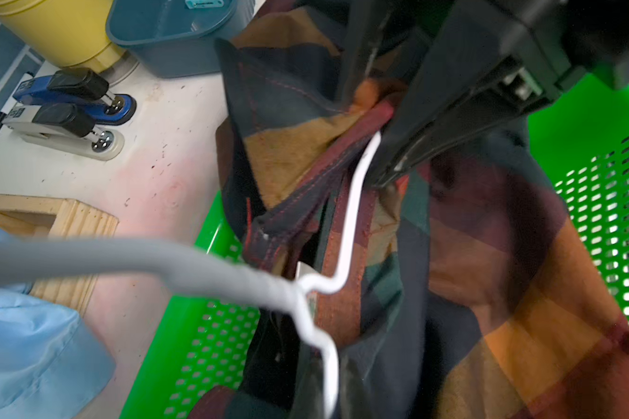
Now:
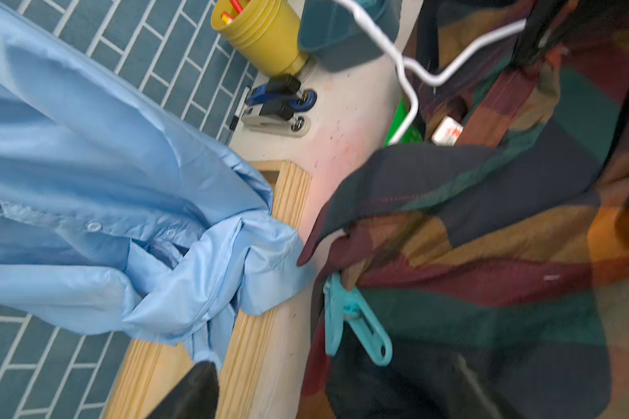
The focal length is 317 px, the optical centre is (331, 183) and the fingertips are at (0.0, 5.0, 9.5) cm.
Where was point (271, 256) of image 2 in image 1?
[8, 381]
